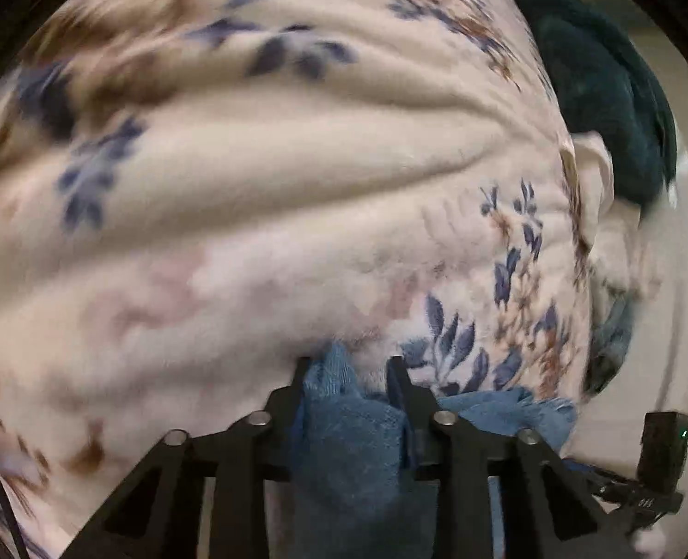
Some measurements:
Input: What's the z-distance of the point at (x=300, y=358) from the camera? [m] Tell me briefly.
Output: 0.113 m or so.
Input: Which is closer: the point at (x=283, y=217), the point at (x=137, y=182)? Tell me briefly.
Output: That's the point at (x=137, y=182).
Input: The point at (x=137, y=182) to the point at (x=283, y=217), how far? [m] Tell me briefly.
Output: Around 0.059 m.
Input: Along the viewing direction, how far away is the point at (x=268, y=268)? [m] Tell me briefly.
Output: The depth is 0.105 m.
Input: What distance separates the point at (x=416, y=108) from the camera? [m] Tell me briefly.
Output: It's 0.150 m away.
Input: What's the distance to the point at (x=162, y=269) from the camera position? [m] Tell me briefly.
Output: I'd estimate 0.083 m.
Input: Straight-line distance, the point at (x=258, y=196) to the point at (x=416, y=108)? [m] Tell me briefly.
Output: I'd say 0.118 m.
